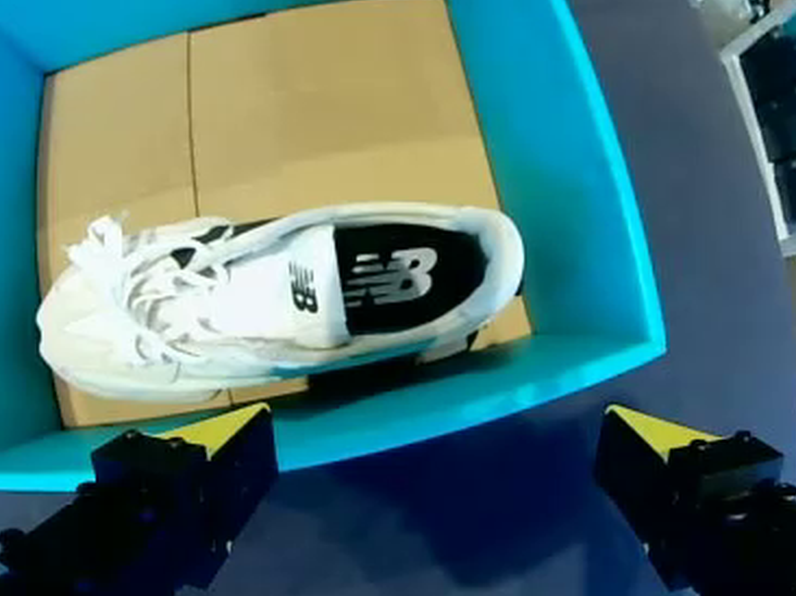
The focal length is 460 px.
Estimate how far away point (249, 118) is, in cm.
29.6
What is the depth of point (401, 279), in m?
0.209
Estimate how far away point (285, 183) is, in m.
0.296
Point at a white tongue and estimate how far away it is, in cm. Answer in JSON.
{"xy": [281, 294], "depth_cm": 19.0}
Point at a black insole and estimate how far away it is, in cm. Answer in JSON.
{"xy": [392, 277], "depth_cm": 20.7}
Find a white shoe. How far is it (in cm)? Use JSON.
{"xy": [179, 312], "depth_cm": 18.9}
